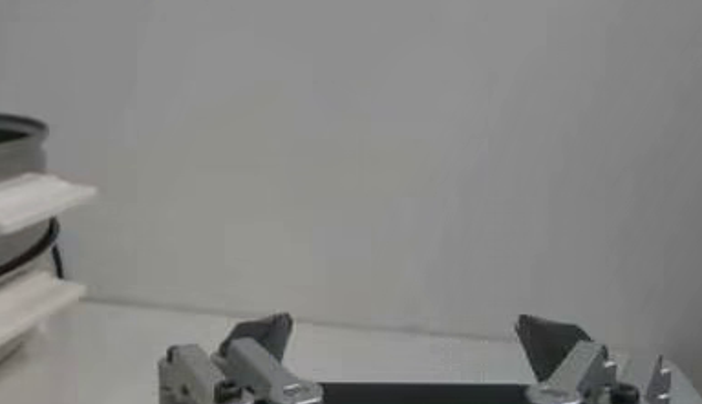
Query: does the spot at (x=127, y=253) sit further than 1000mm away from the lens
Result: No
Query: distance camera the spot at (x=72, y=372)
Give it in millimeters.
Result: About 524mm from the camera.
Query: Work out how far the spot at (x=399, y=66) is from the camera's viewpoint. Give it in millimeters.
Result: The depth is 562mm.
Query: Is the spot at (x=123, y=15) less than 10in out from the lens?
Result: No
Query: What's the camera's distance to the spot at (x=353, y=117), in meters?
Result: Roughly 0.581m.
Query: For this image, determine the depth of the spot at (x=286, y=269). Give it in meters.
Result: Roughly 0.632m.
